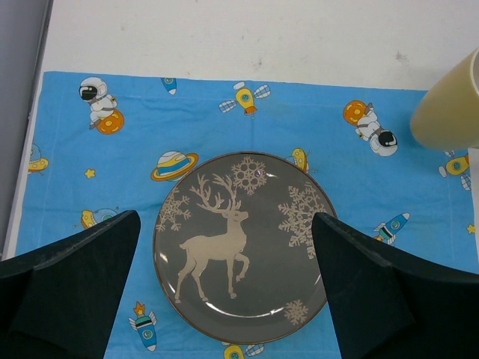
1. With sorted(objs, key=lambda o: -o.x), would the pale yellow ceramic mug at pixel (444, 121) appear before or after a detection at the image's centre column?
before
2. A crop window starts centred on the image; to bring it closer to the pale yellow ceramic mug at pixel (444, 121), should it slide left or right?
right
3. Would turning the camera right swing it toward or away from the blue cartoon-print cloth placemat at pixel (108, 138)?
away from
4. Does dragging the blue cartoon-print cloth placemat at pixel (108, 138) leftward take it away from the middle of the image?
yes
